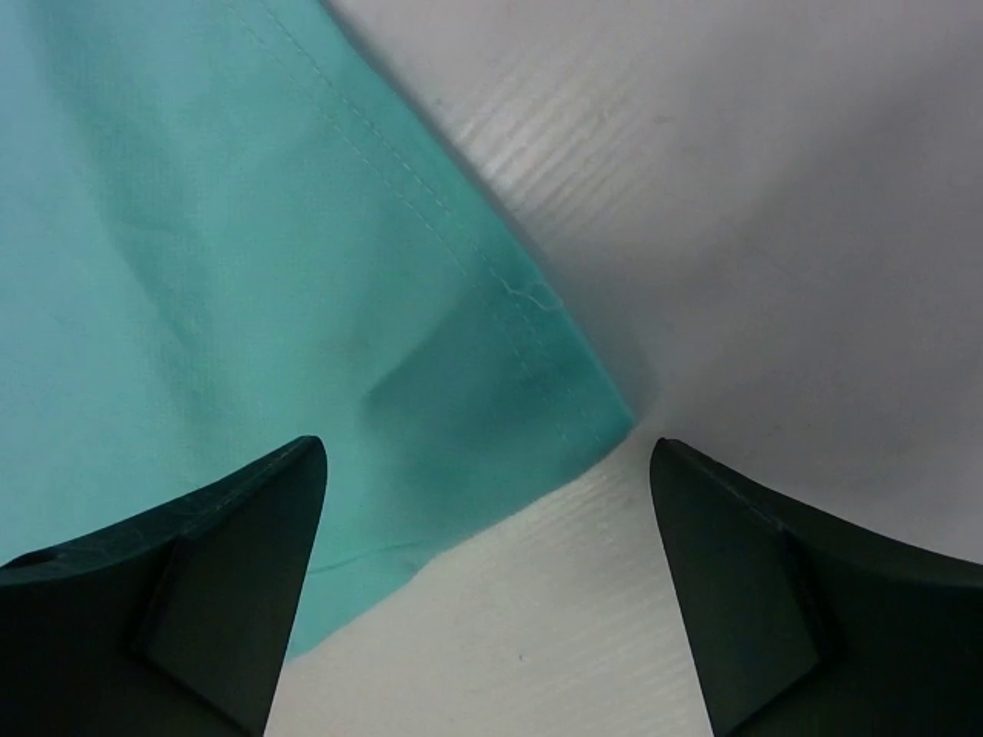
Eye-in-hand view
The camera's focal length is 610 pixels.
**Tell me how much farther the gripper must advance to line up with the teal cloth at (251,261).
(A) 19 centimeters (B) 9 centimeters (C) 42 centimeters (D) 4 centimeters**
D

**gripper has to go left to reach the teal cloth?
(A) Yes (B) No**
A

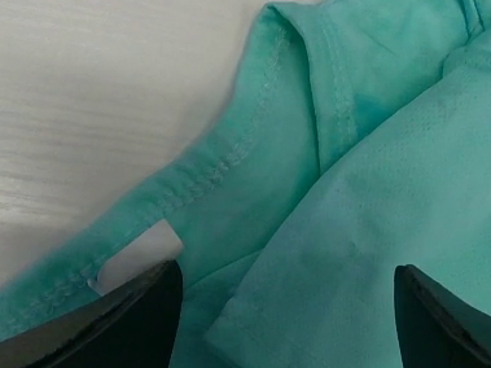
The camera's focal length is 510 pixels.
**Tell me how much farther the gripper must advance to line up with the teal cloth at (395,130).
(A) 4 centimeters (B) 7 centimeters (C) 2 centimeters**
A

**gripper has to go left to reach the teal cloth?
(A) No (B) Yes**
A

